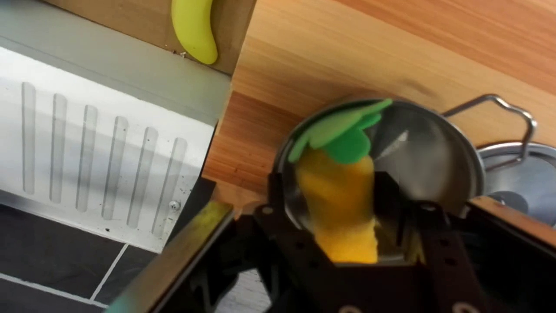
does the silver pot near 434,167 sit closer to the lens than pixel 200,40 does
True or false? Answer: true
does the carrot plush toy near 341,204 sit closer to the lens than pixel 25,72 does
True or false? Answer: true
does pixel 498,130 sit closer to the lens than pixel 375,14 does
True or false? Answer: false
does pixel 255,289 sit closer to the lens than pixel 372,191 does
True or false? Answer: false
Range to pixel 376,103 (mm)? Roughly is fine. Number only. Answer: 159
